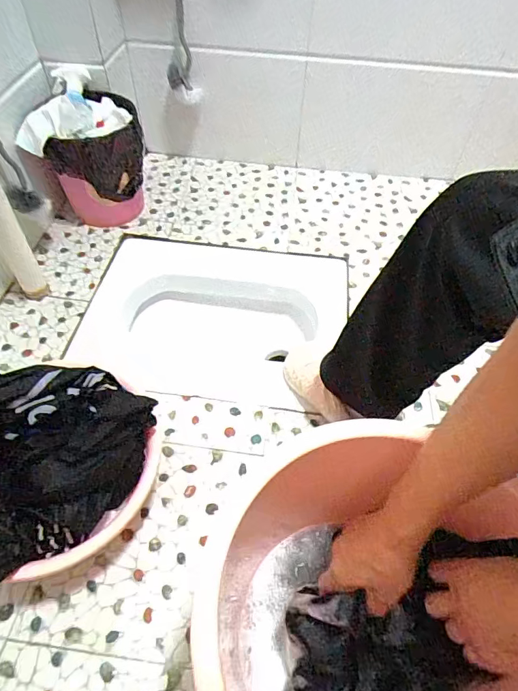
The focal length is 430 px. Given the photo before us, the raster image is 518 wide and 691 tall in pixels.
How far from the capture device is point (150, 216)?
1140 mm

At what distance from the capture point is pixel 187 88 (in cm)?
108.0

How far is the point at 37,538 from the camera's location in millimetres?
553

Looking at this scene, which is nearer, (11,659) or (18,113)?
(11,659)

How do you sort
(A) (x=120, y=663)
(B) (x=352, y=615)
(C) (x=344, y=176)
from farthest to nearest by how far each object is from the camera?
(C) (x=344, y=176) > (A) (x=120, y=663) > (B) (x=352, y=615)

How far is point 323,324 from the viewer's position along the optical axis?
1.071 meters

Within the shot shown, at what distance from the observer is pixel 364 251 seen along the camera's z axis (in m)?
1.073

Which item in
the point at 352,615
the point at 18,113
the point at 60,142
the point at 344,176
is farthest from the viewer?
the point at 344,176

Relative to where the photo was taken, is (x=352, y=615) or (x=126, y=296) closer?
(x=352, y=615)

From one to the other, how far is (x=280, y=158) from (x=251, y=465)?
109.4cm

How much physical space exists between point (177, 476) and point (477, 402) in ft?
1.748

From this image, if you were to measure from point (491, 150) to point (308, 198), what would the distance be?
53.2cm

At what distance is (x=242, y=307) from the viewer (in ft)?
3.520

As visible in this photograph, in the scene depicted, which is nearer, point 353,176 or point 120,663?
point 120,663

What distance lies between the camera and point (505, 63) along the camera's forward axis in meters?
1.011

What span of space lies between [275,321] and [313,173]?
1.607 feet

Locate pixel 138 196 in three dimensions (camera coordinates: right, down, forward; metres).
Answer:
(-0.316, -0.389, 1.130)

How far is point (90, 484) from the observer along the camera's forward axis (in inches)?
22.95

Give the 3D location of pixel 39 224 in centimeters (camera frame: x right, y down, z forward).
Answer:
(-54.1, -29.9, 106.7)

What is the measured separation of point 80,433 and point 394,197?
1034 mm

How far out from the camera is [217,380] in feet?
3.621

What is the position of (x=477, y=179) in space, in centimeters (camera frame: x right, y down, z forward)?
(20.2, -15.4, 40.0)

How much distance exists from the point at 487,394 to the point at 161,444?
57.5cm
